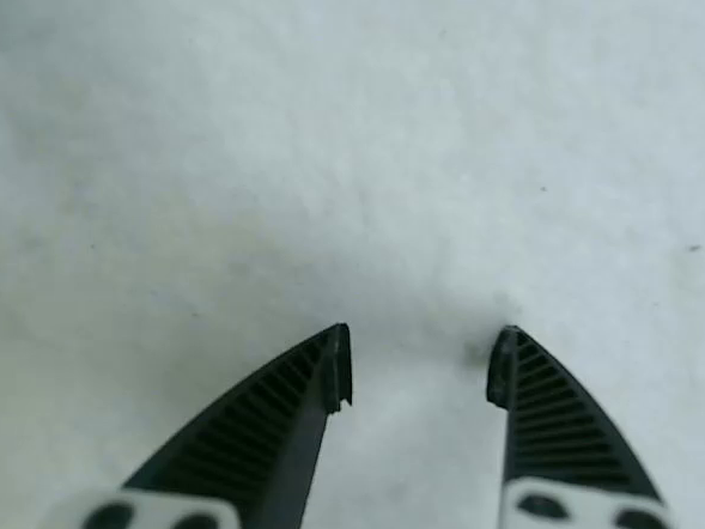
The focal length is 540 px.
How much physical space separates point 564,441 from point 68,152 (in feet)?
0.358

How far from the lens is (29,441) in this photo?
0.137 m

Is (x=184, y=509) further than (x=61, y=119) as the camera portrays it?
No

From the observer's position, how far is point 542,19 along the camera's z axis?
3.80 inches

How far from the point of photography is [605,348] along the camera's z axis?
0.378 ft

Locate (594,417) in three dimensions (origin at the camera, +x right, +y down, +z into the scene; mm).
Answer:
(41, 26, 90)

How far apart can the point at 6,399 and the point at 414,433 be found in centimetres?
9.9

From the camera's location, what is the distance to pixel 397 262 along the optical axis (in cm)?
11.4

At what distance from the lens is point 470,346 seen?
0.118m

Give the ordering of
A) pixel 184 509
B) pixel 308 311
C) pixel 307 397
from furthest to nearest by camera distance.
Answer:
pixel 308 311 > pixel 307 397 > pixel 184 509

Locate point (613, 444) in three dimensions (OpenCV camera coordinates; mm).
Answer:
(42, 29, 85)

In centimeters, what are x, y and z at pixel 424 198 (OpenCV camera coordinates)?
(1.5, -1.3, 10.9)

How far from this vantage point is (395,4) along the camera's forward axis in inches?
3.87

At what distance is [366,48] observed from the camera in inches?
3.98

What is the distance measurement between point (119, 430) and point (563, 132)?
0.121m

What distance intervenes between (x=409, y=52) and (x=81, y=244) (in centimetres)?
8.0

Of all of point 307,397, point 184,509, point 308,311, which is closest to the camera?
point 184,509

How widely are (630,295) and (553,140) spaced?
0.121 ft

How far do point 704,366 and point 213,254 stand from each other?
0.109 m

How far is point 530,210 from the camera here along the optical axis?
10.7cm

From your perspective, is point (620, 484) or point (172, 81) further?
point (172, 81)

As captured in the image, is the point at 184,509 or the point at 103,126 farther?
the point at 103,126

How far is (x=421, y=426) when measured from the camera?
0.126m
